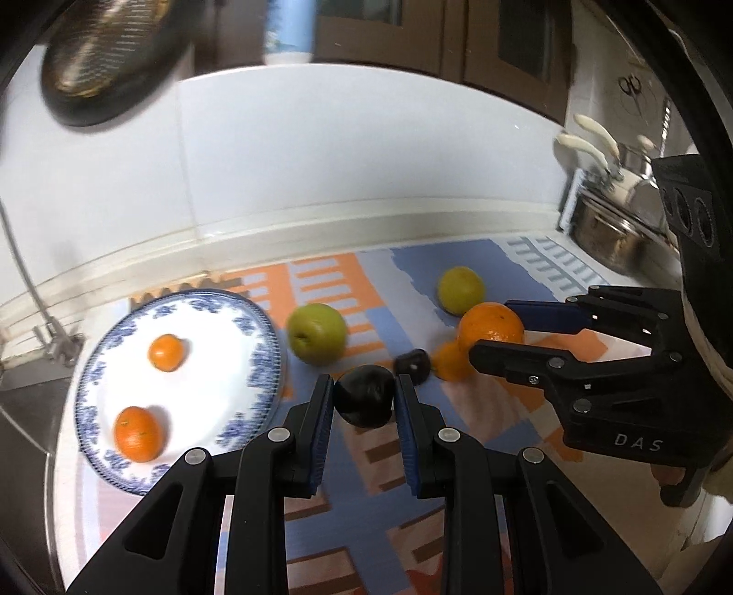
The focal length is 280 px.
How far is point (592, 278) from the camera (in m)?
0.369
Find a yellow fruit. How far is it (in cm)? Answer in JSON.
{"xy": [459, 286], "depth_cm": 25.8}
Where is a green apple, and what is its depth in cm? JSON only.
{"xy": [316, 327], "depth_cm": 20.3}
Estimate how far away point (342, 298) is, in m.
0.293
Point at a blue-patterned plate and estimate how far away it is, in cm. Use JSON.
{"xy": [220, 399], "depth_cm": 18.8}
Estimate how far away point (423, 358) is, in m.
0.208
